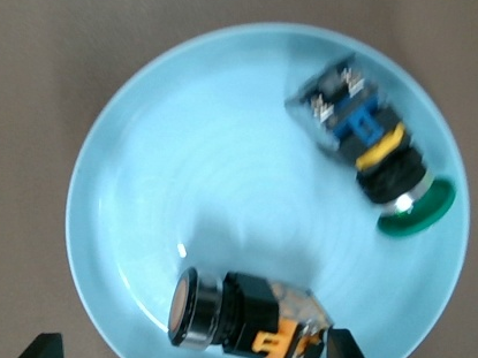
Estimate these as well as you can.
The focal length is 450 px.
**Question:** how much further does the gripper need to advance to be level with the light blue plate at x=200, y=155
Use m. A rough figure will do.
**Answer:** Around 0.06 m to go.

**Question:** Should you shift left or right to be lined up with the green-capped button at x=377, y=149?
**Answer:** Confirmed: right.

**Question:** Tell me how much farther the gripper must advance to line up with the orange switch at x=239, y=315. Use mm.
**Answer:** Still 31 mm.

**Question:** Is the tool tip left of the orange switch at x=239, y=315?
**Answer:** yes

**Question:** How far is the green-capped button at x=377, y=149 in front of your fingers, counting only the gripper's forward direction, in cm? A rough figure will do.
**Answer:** It's 2 cm.

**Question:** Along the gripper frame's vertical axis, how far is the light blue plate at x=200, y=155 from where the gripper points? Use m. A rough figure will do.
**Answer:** It's 0.07 m up.

